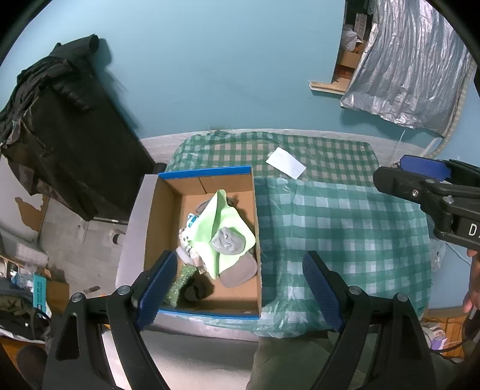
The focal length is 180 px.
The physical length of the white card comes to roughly 19.6 centimetres.
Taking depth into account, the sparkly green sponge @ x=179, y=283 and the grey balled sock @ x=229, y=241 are 13.6 centimetres apart.
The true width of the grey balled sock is 6.4 centimetres.
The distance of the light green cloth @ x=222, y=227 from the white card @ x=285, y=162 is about 64.9 centimetres.
